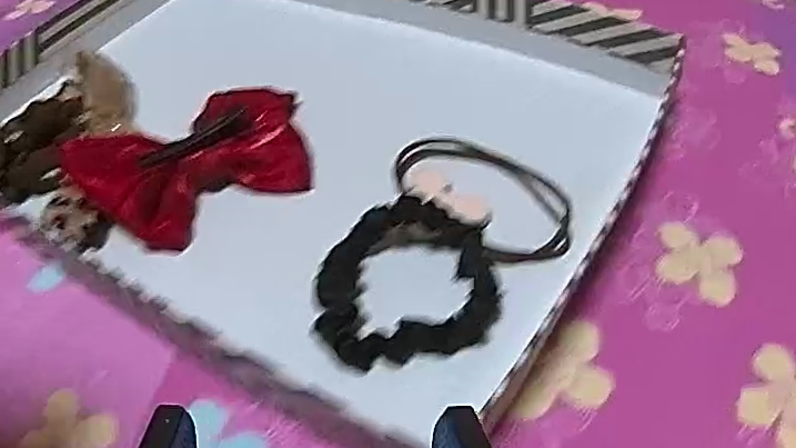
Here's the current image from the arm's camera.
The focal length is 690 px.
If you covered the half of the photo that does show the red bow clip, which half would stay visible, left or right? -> right
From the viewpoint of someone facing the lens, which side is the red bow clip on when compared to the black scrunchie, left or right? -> right
